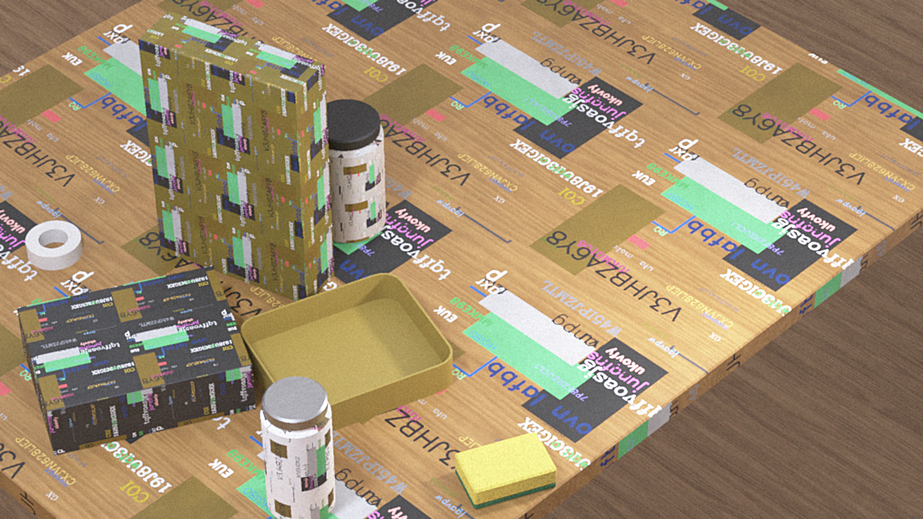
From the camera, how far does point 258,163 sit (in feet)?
8.311

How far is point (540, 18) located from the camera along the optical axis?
9.885 ft

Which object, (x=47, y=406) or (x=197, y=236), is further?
(x=197, y=236)

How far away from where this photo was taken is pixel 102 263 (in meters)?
2.683

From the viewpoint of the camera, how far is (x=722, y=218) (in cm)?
273.9

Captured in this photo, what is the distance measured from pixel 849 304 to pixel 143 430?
180.5cm

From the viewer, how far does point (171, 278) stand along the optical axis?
8.436 ft

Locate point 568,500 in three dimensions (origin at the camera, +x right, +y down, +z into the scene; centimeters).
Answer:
(15.9, 35.9, 370.5)

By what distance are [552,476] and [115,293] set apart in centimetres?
49.5

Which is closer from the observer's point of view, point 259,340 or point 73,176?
point 259,340

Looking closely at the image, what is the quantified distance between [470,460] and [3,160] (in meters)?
0.720

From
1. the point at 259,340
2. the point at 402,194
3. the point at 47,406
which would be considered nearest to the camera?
the point at 47,406

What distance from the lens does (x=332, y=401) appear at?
252.4 centimetres

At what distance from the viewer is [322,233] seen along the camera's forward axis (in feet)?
8.554

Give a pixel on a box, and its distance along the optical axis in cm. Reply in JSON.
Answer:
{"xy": [239, 155], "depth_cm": 254.0}

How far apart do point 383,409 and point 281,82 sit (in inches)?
13.59

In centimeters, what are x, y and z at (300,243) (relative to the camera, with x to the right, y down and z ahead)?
(-16.7, -1.7, 257.6)

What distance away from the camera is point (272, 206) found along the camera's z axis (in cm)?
256.2
